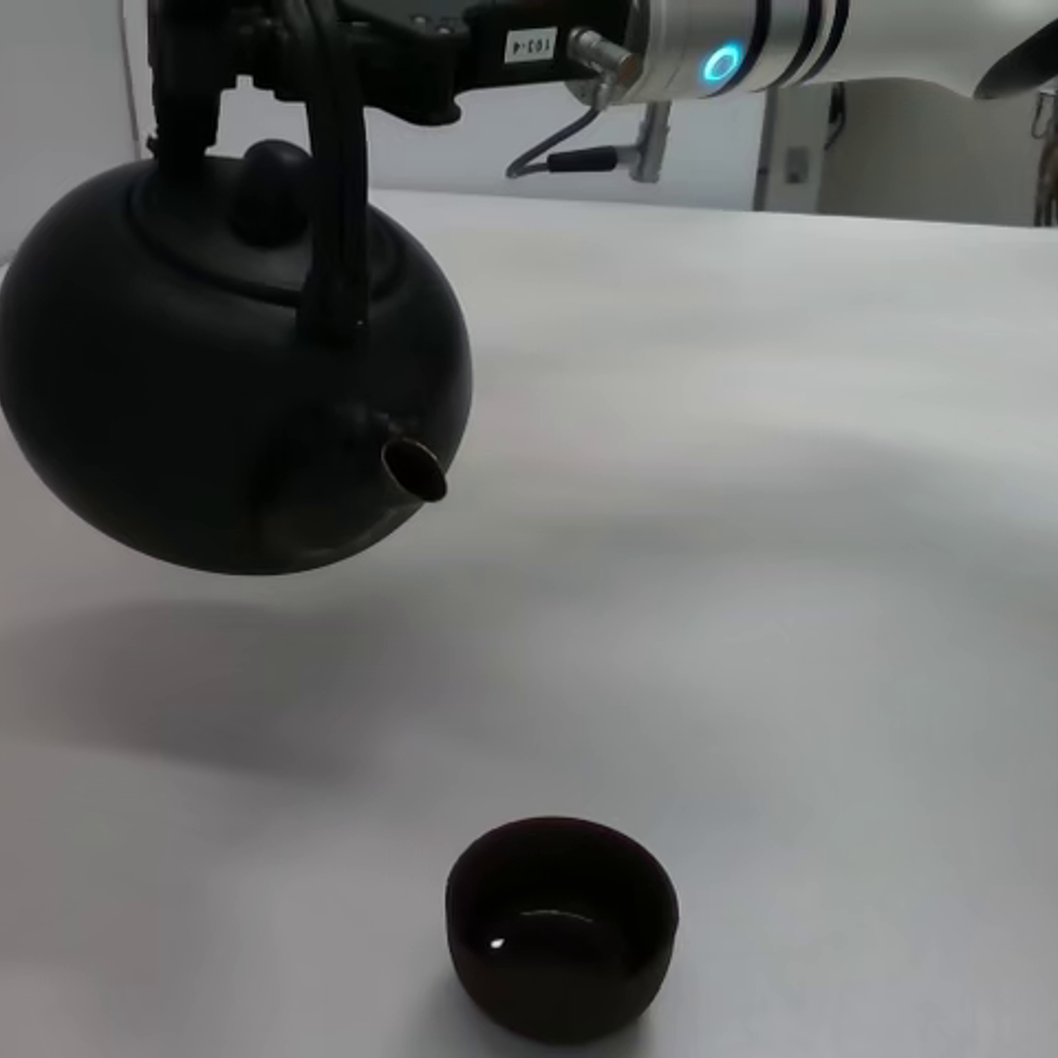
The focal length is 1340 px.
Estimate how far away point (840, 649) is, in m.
0.429
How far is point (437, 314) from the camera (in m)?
0.348
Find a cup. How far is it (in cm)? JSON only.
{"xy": [563, 922], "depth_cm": 32.5}
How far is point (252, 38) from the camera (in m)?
0.327
